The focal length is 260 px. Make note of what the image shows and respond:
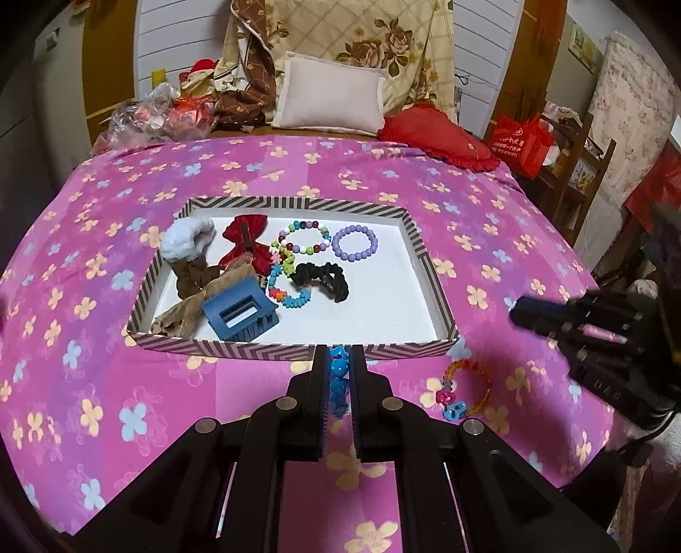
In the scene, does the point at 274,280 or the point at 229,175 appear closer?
the point at 274,280

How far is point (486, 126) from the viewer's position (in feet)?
3.508

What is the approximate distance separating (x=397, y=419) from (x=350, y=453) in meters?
0.159

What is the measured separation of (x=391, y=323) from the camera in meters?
0.284

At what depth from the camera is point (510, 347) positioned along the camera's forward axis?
0.284 metres

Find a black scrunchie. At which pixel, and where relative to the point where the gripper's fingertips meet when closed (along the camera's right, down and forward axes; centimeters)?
(323, 279), offset (-1.9, -4.2, 14.8)

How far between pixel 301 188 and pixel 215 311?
0.962ft

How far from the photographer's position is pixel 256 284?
0.254 meters

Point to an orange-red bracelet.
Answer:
[466,385]

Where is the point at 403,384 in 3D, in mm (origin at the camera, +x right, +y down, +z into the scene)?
(61, 97, 240)

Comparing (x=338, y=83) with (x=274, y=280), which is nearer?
(x=274, y=280)

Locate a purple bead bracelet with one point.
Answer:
(354, 243)

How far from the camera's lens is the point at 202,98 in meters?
0.665

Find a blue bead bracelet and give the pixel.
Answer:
[338, 383]

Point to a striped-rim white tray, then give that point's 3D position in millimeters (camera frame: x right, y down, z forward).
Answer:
(294, 352), at (-40, 57, 219)

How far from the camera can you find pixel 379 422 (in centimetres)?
7.2

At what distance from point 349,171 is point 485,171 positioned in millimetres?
498

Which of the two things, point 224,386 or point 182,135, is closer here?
point 224,386

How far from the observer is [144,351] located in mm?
211

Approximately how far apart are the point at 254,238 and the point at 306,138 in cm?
44.4

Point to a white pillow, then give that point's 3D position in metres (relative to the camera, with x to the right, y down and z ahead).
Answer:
(330, 99), at (-0.039, -0.658, 0.756)

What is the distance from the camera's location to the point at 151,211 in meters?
0.354

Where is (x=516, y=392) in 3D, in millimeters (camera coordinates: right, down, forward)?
(209, 127, 241)
